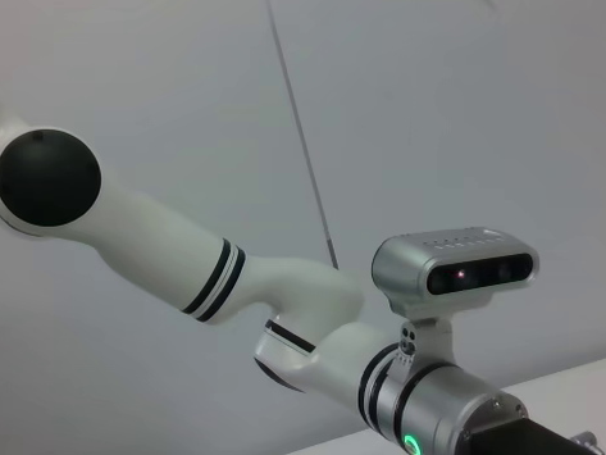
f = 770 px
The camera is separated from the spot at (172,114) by 87.0 centimetres.
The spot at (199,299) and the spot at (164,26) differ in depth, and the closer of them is the spot at (199,299).
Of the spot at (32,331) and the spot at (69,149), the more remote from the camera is the spot at (32,331).
